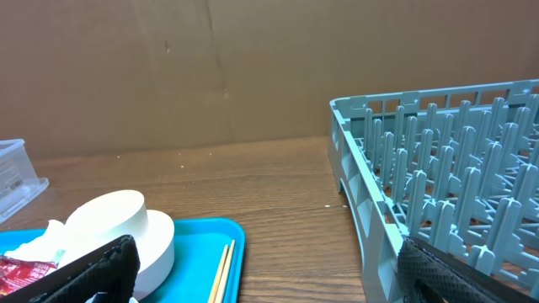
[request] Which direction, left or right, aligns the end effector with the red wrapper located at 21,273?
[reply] left
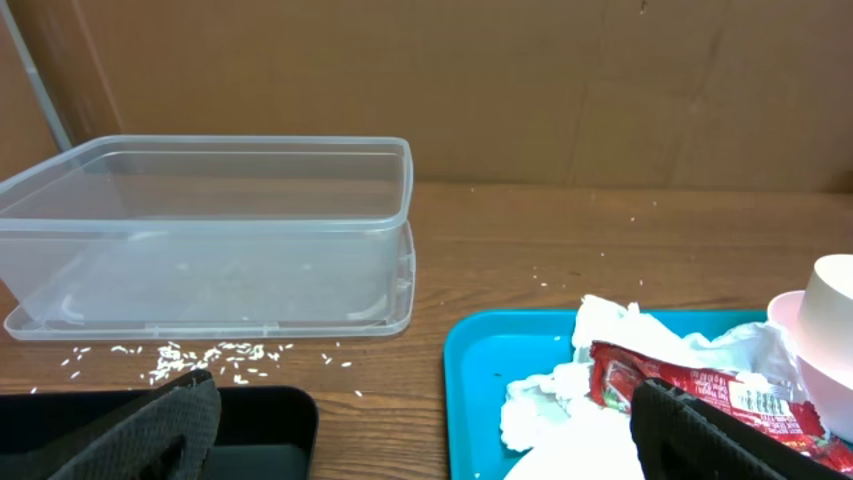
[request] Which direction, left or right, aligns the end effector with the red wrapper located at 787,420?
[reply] right
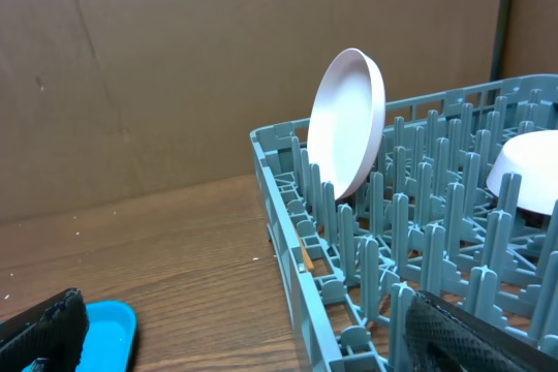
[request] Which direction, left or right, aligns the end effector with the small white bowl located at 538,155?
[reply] right
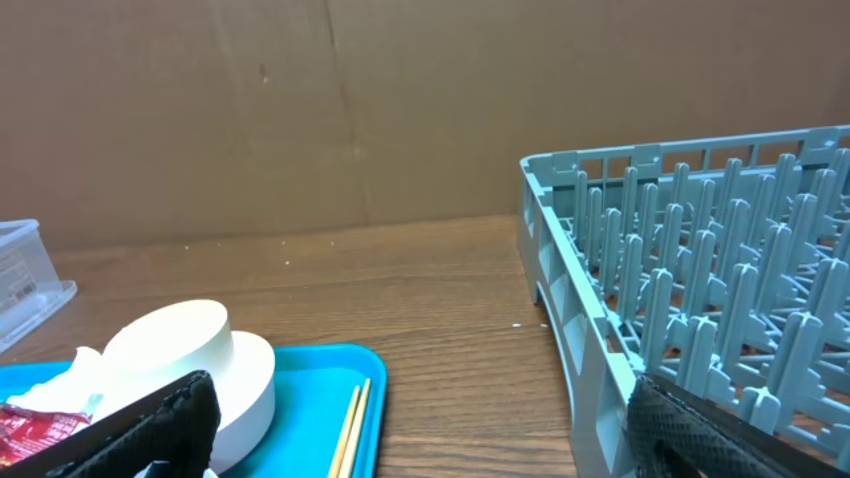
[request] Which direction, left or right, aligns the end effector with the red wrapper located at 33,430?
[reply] left
